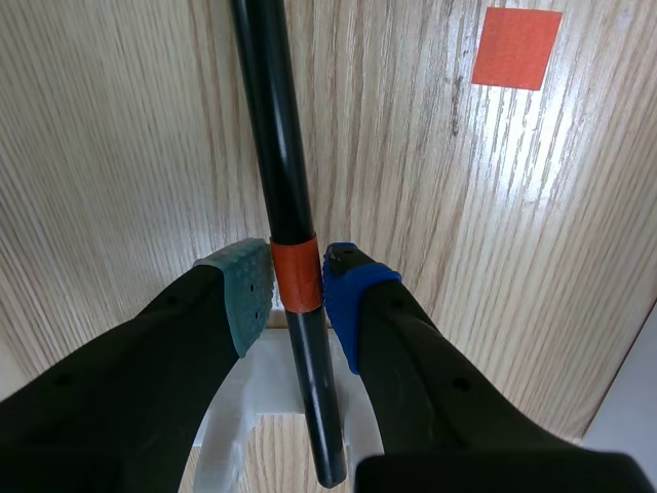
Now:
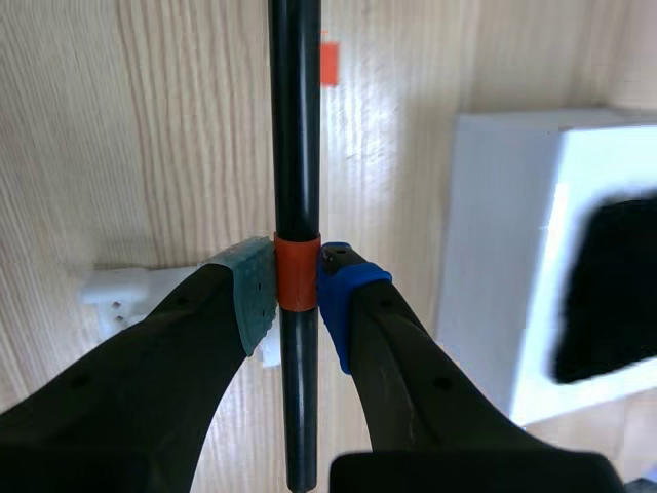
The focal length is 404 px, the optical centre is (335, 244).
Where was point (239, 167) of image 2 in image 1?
[354, 208]
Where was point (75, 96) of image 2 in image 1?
[119, 94]
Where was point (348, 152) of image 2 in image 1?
[531, 195]
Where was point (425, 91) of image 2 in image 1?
out of view
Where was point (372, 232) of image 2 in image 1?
[533, 306]
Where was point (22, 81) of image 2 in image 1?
[43, 71]
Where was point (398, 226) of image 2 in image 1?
[576, 301]
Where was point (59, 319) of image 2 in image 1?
hidden
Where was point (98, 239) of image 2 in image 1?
[153, 286]
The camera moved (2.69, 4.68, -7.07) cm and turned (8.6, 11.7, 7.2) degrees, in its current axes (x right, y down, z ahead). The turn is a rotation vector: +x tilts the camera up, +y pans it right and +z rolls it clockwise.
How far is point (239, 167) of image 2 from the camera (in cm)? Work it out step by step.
In image 1: (354, 208)
Lens distortion: small
Without the rotation = (354, 208) rotated by (-8.6, -11.7, -7.2) degrees = (270, 272)
Parallax in y = 272 − 167 = 105 px
Pixels from centre = 272 − 244 = 28 px
Depth = (focal length × move down − pixels from centre × move ahead) / parallax = (404 × 4.68 − 28 × (-7.07)) / 105 = (1890.72 − (-197.96)) / 105 = 2088.68 / 105 = 19.9 cm
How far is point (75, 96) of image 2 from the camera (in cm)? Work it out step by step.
In image 1: (119, 94)
Lens distortion: small
Without the rotation = (119, 94) rotated by (-8.6, -11.7, -7.2) degrees = (-5, 179)
Parallax in y = 179 − 96 = 83 px
Pixels from centre = 179 − 244 = -65 px
Depth = (focal length × move down − pixels from centre × move ahead) / parallax = (404 × 4.68 − (-65) × (-7.07)) / 83 = (1890.72 − 459.55) / 83 = 1431.17 / 83 = 17.2 cm
